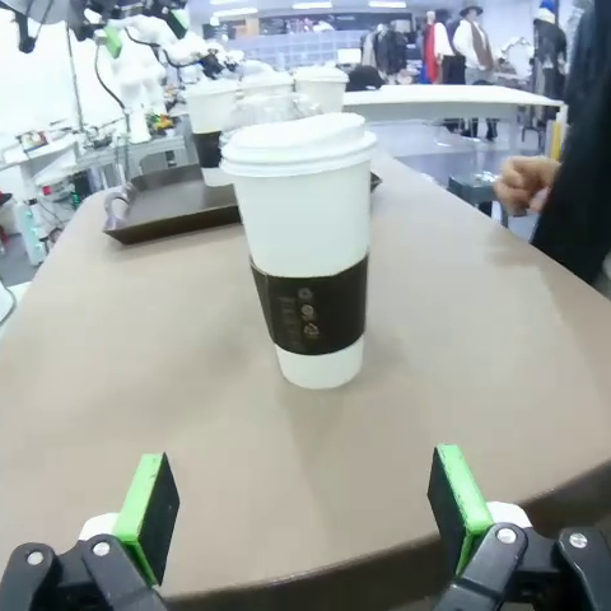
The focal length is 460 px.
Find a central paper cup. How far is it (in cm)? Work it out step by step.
Location: (309, 255)
Edges: (249, 247), (370, 252)
Span in pixels = √((370 − 249)² + (252 − 247)²) = 121 px
True span ≈ 7.2 cm
Distance = focal length × true span ÷ span in pixels = 460 × 7.2 ÷ 121 = 27.4 cm
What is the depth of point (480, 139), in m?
4.776
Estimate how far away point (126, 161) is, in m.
2.059
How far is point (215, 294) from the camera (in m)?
0.430
